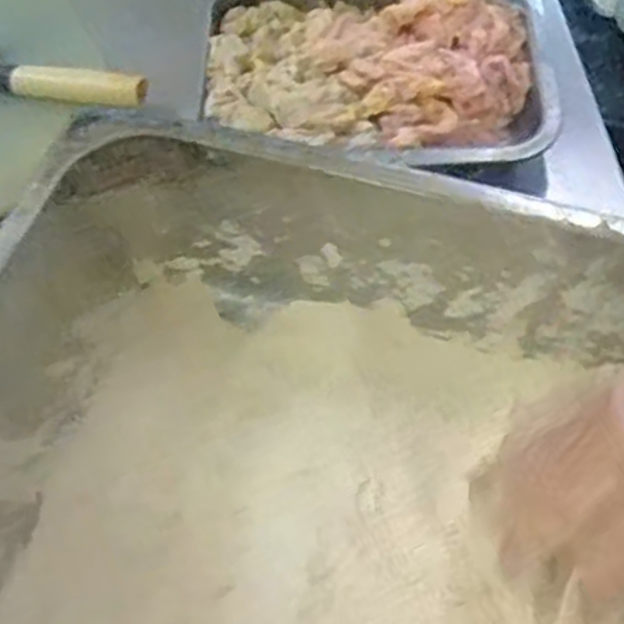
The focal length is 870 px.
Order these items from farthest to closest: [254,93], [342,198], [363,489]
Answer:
[254,93]
[363,489]
[342,198]

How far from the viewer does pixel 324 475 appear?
0.519 metres

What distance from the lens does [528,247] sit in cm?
43.6

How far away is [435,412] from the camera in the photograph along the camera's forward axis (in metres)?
0.522

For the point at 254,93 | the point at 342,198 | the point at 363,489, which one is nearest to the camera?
the point at 342,198

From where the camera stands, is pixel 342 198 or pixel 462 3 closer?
pixel 342 198

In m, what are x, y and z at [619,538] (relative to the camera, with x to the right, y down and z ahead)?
(0.125, 0.091, 0.366)

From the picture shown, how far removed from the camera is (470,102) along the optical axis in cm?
58.4

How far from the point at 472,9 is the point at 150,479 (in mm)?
385

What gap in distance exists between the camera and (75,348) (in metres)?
0.512

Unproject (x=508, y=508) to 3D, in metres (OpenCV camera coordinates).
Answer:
(0.093, 0.091, 0.424)

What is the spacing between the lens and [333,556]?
500 millimetres

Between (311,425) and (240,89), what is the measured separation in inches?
9.35

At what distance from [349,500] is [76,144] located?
0.246 metres

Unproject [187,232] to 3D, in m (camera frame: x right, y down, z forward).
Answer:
(-0.075, -0.049, 0.531)

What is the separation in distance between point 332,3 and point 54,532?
1.350 feet

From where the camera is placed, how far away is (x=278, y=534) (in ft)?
1.673

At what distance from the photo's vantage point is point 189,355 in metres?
0.565

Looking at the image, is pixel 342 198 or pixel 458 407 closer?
pixel 342 198

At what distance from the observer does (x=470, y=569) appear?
48.7 cm

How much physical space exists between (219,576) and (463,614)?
132 mm

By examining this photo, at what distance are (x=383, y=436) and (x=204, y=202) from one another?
170 mm

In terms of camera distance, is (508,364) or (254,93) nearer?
(508,364)
